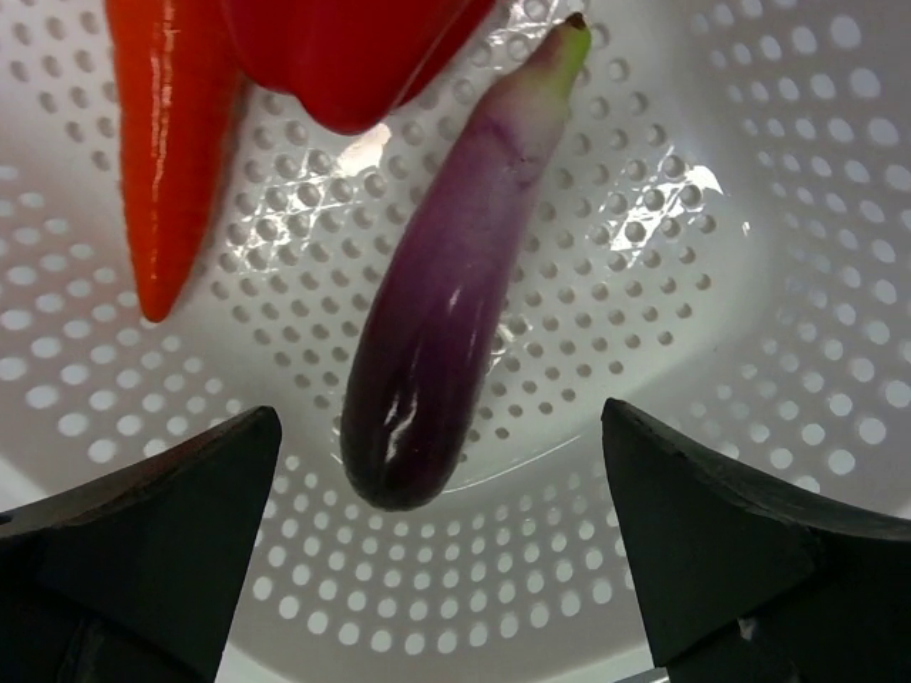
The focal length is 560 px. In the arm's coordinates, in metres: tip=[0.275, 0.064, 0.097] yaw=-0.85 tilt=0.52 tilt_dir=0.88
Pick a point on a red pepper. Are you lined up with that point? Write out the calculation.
Red pepper: at (349, 50)
Going straight down, the gripper lands at: (448, 380)
Offset right in the image ≈ -0.019 m
Offset up in the image ≈ 0.089 m
Image right, in the arm's axes = (cos(yaw), sin(yaw)) = (cos(-0.85), sin(-0.85)) = (0.660, -0.751)
Image up, in the arm's axes = (-sin(yaw), cos(yaw)) = (0.751, 0.660)
Move = offset right × image right + offset up × image up = -0.019 × (0.660, -0.751) + 0.089 × (0.751, 0.660) = (0.054, 0.073) m
Target = tip + move = (0.275, 0.064) + (0.054, 0.073) = (0.329, 0.137) m
Distance to move = √(0.054² + 0.073²) = 0.091 m
Lined up (within 0.02 m)? 0.091 ≥ 0.02, so no
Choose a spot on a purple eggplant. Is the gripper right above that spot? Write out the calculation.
Purple eggplant: at (434, 356)
Going straight down, the gripper lands at: (448, 380)
Offset right in the image ≈ -0.004 m
Offset up in the image ≈ 0.008 m
Image right, in the arm's axes = (cos(yaw), sin(yaw)) = (cos(-0.85), sin(-0.85)) = (0.660, -0.751)
Image up, in the arm's axes = (-sin(yaw), cos(yaw)) = (0.751, 0.660)
Move = offset right × image right + offset up × image up = -0.004 × (0.660, -0.751) + 0.008 × (0.751, 0.660) = (0.003, 0.008) m
Target = tip + move = (0.275, 0.064) + (0.003, 0.008) = (0.278, 0.072) m
Distance to move = √(0.003² + 0.008²) = 0.009 m
Lined up (within 0.02 m)? 0.009 < 0.02, so yes
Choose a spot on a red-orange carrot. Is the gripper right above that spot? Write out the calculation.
Red-orange carrot: at (164, 143)
Going straight down, the gripper lands at: (448, 380)
Offset right in the image ≈ -0.085 m
Offset up in the image ≈ 0.070 m
Image right, in the arm's axes = (cos(yaw), sin(yaw)) = (cos(-0.85), sin(-0.85)) = (0.660, -0.751)
Image up, in the arm's axes = (-sin(yaw), cos(yaw)) = (0.751, 0.660)
Move = offset right × image right + offset up × image up = -0.085 × (0.660, -0.751) + 0.070 × (0.751, 0.660) = (-0.004, 0.110) m
Target = tip + move = (0.275, 0.064) + (-0.004, 0.110) = (0.271, 0.174) m
Distance to move = √((-0.004)² + 0.110²) = 0.110 m
Lined up (within 0.02 m)? 0.110 ≥ 0.02, so no
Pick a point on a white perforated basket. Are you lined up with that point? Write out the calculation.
White perforated basket: at (740, 214)
Going straight down, the gripper lands at: (448, 380)
Offset right in the image ≈ 0.094 m
Offset up in the image ≈ 0.044 m
Image right, in the arm's axes = (cos(yaw), sin(yaw)) = (cos(-0.85), sin(-0.85)) = (0.660, -0.751)
Image up, in the arm's axes = (-sin(yaw), cos(yaw)) = (0.751, 0.660)
Move = offset right × image right + offset up × image up = 0.094 × (0.660, -0.751) + 0.044 × (0.751, 0.660) = (0.095, -0.042) m
Target = tip + move = (0.275, 0.064) + (0.095, -0.042) = (0.370, 0.022) m
Distance to move = √(0.095² + (-0.042)²) = 0.104 m
Lined up (within 0.02 m)? 0.104 ≥ 0.02, so no
